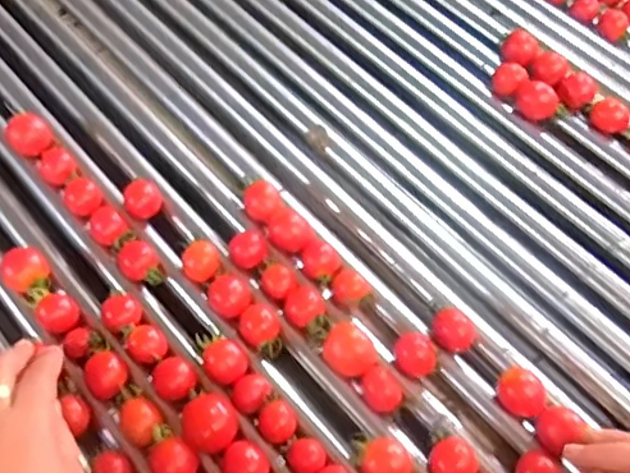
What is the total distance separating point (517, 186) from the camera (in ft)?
1.794

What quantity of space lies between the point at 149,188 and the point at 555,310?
0.990ft

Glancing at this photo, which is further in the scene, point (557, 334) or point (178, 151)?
point (178, 151)

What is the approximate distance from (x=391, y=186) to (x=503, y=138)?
10.0 cm

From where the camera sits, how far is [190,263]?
0.510 meters

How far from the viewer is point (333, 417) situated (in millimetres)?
473

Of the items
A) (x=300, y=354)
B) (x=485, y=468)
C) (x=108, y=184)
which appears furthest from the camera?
(x=108, y=184)

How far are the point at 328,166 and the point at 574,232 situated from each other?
19.0 centimetres

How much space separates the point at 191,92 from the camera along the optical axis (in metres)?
0.605

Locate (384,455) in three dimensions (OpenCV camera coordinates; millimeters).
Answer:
(42, 132, 438)

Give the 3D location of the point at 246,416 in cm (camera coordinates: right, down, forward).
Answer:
(-4.4, 11.5, 46.6)

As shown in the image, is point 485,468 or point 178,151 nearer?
point 485,468

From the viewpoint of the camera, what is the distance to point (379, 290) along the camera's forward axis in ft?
1.675

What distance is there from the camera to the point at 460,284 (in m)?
0.514

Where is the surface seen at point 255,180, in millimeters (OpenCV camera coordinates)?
(-46, -43, 559)

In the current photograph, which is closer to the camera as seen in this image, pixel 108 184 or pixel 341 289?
pixel 341 289

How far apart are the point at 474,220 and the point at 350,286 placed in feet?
0.368

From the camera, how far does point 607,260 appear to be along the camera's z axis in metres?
0.513

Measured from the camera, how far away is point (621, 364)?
1.566 ft

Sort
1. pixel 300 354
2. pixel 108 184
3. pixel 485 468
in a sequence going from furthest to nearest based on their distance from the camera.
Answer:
pixel 108 184 > pixel 300 354 > pixel 485 468

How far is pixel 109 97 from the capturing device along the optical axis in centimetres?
60.3

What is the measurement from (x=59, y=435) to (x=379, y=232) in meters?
0.256

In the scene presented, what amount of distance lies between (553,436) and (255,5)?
43.6cm
